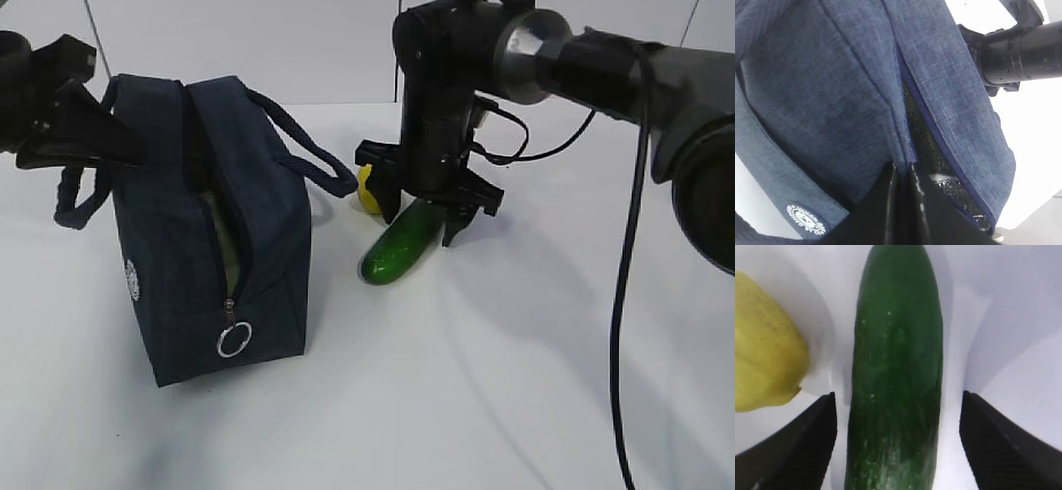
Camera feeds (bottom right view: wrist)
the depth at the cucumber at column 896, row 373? Around 0.099 metres.
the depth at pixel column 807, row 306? Around 0.132 metres.
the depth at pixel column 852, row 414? Around 0.109 metres.
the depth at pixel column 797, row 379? Around 0.113 metres.
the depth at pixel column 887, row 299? Around 0.098 metres.
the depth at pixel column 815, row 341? Around 0.136 metres.
